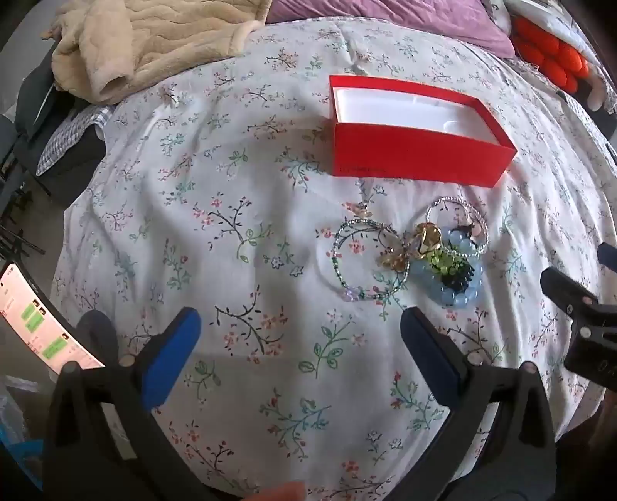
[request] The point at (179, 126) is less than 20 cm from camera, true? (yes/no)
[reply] no
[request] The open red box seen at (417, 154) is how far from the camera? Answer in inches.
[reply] 7 in
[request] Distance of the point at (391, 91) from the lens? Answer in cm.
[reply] 20 cm
